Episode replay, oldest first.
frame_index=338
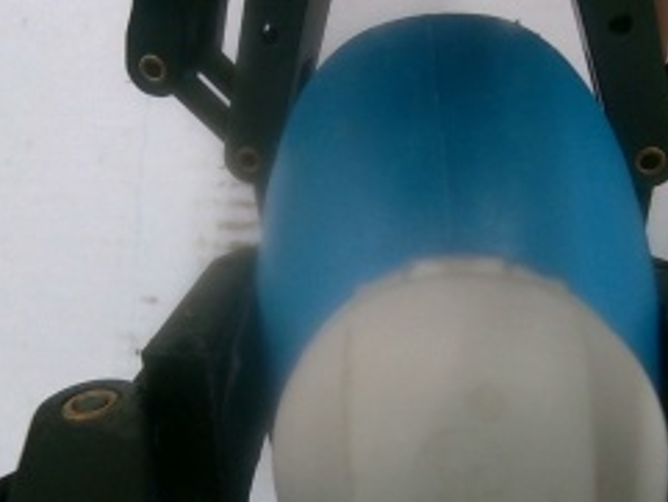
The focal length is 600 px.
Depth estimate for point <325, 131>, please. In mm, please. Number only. 79
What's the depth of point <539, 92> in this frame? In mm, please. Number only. 63
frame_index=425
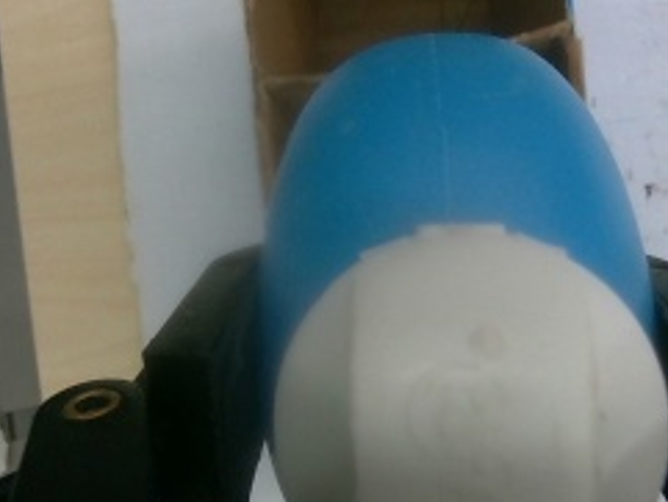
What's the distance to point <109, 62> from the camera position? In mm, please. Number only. 388
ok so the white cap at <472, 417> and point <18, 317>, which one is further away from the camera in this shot point <18, 317>
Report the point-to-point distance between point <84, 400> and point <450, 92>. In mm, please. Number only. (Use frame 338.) 57
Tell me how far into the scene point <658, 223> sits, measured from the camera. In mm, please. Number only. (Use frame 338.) 296
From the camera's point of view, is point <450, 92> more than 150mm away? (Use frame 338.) No.
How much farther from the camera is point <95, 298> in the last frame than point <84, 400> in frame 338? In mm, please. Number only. 316
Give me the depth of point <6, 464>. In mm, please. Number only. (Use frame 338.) 372
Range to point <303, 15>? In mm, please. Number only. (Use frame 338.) 97
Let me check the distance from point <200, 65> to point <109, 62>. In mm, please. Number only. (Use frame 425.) 64
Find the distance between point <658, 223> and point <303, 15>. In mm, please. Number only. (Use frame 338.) 263
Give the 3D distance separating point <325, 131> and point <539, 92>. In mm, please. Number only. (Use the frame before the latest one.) 28
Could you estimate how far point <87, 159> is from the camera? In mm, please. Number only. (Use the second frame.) 392
